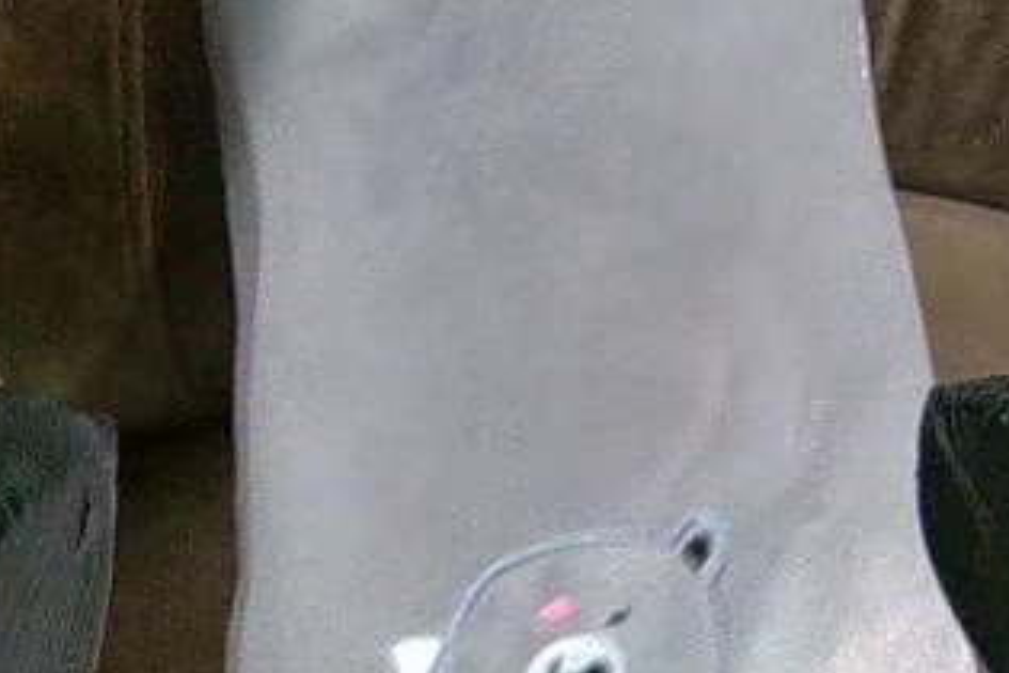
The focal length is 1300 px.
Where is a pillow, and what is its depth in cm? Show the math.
Pixel: (587, 379)
Opposite edges: (234, 266), (895, 215)
Span in pixels = √((895 - 234)² + (266 - 215)²) = 663 px
Physical span ≈ 19.3 cm
Distance = focal length × physical span / span in pixels = 1300 × 19.3 / 663 = 37.8 cm
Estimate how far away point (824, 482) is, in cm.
38.4
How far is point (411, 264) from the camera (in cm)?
35.0
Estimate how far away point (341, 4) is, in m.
0.34
